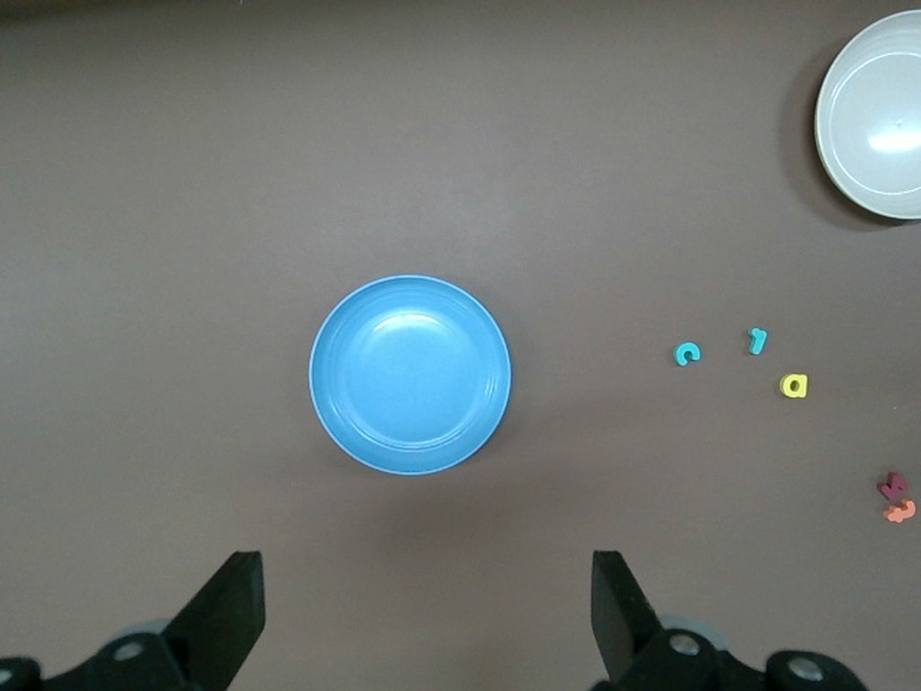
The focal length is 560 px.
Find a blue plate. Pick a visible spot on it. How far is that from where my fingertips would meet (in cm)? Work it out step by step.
Where the fingertips would meet: pixel (430, 562), depth ≈ 16.4 cm
Blue plate: pixel (409, 373), depth ≈ 56.8 cm
Forward = object depth - fingertip depth = 56.8 - 16.4 = 40.4 cm
Right of the fingertips ≈ -4.6 cm
Down from the fingertips ≈ -4.0 cm
Straight-line distance = sqrt(forward^2 + right^2 + down^2) = sqrt(40.4^2 + (-4.6)^2 + (-4.0)^2) = 40.9 cm
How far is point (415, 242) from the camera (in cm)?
56.4
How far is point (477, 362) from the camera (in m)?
0.57
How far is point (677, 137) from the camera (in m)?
0.56
